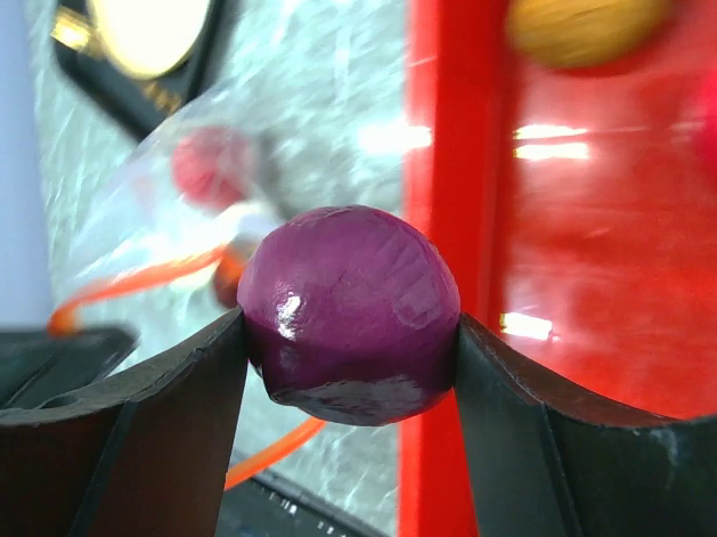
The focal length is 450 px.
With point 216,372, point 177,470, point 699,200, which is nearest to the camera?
point 177,470

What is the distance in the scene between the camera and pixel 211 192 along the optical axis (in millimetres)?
382

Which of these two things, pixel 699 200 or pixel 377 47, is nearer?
pixel 699 200

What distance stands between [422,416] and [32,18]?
0.678 meters

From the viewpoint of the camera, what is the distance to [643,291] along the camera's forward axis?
0.236 meters

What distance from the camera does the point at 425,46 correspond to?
8.16 inches

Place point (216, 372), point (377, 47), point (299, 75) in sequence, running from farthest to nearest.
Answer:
point (299, 75) > point (377, 47) > point (216, 372)

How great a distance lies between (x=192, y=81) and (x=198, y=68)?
0.041ft

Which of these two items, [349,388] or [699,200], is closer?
[349,388]

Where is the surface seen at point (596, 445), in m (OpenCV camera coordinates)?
(0.028, 0.021, 0.051)

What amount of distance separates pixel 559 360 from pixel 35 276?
71.2cm

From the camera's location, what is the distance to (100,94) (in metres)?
0.485

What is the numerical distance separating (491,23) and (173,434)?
25.2 centimetres

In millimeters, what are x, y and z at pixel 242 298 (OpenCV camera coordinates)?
(-35, 9, 135)

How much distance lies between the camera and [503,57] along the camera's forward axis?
0.254 metres

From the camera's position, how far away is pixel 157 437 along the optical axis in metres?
0.082

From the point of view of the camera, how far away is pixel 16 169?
0.616 m

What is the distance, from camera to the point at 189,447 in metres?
0.096

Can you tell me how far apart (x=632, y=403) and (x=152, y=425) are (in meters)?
0.257

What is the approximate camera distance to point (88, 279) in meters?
0.586

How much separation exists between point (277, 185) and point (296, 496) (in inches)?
11.43

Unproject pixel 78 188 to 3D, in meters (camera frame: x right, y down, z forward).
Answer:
(-0.354, -0.101, 0.566)
